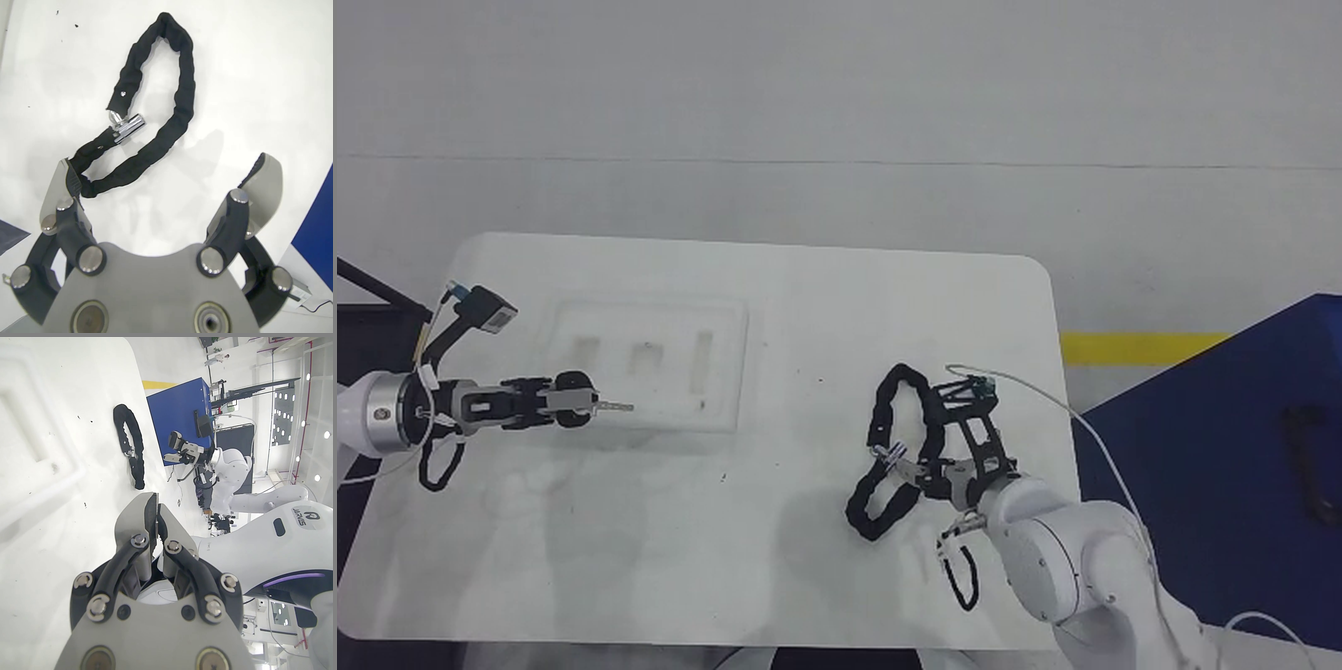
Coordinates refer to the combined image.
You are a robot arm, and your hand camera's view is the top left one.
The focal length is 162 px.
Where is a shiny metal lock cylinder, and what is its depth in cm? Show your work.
Location: (128, 128)
Opposite edges: (111, 128), (145, 121)
Apparent span = √((145 − 111)² + (128 − 121)²) = 35 px
Physical span ≈ 4.6 cm
Depth = focal length × physical span / apparent span = 162 × 4.6 / 35 = 21.3 cm
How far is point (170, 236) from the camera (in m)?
0.25
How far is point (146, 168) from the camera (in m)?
0.22
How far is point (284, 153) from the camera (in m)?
0.21
